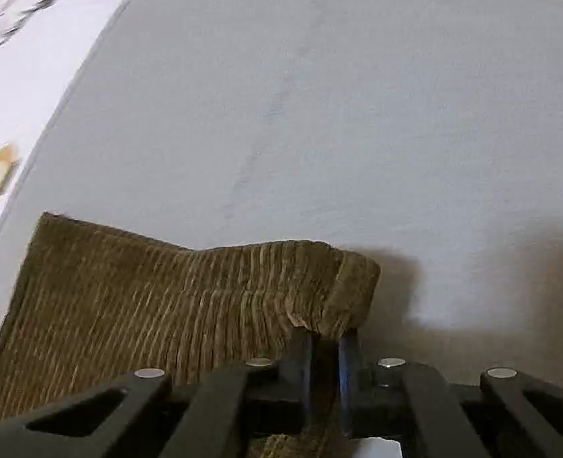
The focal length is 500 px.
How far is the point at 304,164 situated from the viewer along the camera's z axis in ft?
0.816

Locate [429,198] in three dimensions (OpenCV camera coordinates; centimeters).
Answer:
(6.6, -1.4, 21.7)

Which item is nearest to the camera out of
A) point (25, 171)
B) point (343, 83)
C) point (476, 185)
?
point (476, 185)

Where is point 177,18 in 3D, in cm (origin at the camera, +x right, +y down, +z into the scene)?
(-8.0, -15.6, 34.7)

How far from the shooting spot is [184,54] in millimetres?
325

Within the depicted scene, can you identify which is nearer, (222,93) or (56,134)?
(222,93)

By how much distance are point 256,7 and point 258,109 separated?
3.68 inches

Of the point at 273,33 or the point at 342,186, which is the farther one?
the point at 273,33

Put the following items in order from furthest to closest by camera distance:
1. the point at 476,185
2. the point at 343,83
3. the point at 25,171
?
the point at 25,171
the point at 343,83
the point at 476,185

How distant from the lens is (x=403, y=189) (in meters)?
0.223

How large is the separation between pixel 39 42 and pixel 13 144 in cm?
12.6

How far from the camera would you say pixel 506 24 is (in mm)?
239

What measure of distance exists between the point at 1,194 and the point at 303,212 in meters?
0.250

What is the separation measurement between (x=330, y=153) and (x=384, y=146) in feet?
0.090

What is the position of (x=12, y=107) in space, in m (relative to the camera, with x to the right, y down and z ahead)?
(-0.241, -0.105, 0.392)

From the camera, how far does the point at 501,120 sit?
0.218 meters

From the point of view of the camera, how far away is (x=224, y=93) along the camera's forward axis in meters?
0.293

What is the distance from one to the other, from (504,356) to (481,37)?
0.168 meters

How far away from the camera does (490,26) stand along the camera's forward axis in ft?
0.796

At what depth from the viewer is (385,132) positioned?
24.0 centimetres

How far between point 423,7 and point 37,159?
0.284m

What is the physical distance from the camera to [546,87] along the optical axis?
21.6cm

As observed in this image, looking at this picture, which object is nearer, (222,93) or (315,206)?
(315,206)
